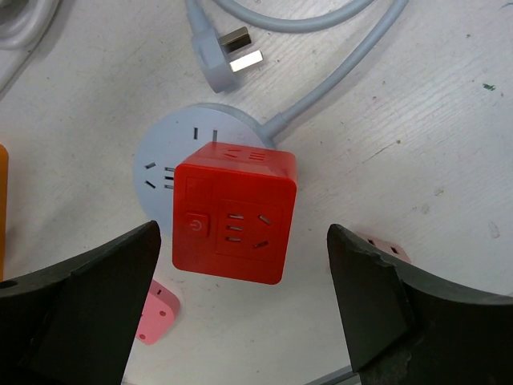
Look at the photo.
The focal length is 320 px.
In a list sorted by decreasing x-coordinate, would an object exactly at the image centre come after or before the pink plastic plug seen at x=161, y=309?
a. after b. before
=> b
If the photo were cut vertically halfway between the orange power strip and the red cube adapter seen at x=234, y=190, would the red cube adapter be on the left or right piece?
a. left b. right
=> b
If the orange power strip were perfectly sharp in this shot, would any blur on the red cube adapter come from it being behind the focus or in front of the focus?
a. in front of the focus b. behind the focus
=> a
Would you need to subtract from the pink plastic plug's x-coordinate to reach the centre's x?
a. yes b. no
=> b
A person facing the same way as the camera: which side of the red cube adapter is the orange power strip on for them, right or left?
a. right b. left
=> b
